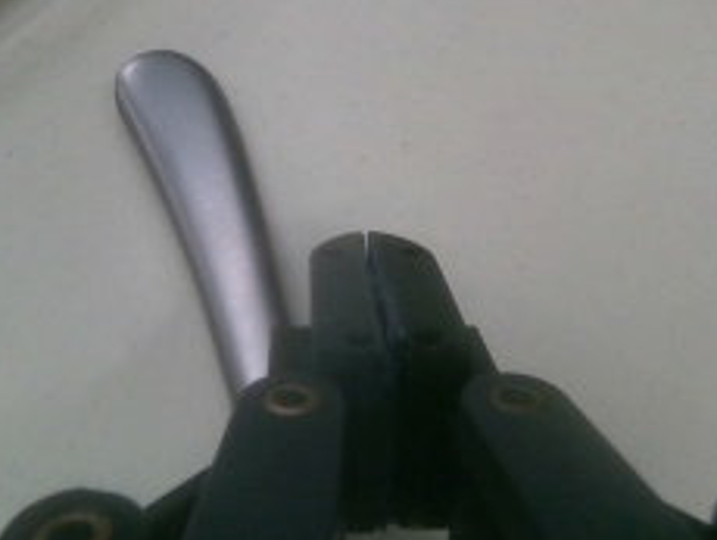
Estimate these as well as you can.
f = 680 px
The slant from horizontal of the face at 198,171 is 4 deg.
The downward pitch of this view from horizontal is 69 deg.
